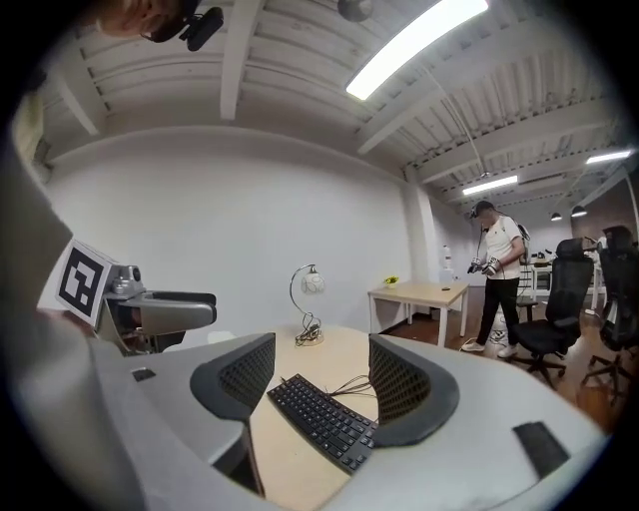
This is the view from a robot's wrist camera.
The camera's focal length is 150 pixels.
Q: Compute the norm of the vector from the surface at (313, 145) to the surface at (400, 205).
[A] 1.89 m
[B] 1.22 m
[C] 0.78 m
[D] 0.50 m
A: [A] 1.89 m
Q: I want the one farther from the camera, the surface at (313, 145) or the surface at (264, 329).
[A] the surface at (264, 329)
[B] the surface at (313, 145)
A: [B] the surface at (313, 145)
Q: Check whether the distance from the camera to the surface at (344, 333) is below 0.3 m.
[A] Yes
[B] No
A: [B] No
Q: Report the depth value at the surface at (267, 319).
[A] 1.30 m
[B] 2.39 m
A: [A] 1.30 m
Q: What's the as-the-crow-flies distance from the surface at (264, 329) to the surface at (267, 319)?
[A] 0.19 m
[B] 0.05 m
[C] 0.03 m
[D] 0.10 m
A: [D] 0.10 m
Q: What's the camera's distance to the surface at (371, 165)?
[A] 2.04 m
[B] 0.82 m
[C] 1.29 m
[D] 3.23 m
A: [A] 2.04 m
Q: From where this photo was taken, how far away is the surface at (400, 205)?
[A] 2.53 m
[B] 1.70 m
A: [A] 2.53 m
